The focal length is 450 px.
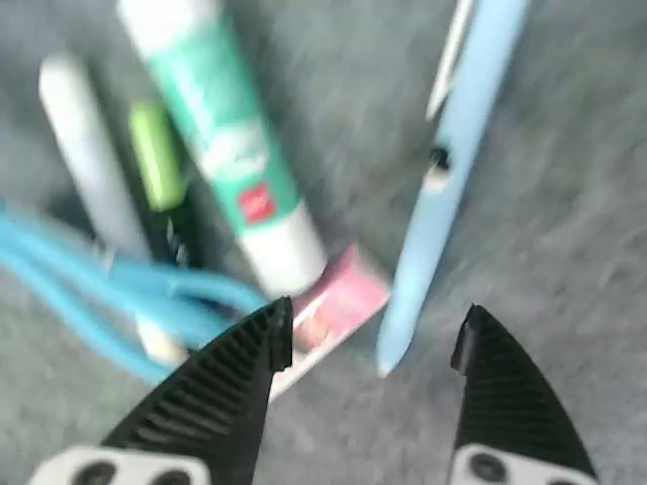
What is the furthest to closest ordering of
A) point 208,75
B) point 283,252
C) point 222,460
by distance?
point 283,252, point 208,75, point 222,460

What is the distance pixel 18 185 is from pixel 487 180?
14.0 cm

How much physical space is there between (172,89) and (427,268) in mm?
83

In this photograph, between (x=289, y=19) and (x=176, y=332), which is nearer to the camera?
(x=289, y=19)

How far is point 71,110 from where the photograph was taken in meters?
0.119

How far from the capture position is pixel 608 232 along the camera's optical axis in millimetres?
136

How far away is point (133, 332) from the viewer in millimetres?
166

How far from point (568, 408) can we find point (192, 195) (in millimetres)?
156

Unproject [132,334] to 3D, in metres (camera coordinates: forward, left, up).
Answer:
(0.167, 0.073, -0.034)

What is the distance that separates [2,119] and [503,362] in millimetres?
149

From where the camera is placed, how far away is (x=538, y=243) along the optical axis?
13.8 centimetres

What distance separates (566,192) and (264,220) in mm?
86

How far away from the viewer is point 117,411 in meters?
0.188

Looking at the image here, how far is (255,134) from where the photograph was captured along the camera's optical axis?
113 mm

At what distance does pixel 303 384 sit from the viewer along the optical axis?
0.564 feet

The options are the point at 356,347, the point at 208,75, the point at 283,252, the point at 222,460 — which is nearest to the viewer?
the point at 222,460

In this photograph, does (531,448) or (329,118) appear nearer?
(531,448)

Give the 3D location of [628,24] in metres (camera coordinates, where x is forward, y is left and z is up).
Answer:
(0.109, -0.071, 0.053)

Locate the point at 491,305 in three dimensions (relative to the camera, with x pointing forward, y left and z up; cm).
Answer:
(15.0, -5.2, -2.1)

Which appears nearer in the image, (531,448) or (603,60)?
(531,448)

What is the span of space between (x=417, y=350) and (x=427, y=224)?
0.054m

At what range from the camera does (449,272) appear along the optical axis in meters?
0.145

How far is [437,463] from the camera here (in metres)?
0.189
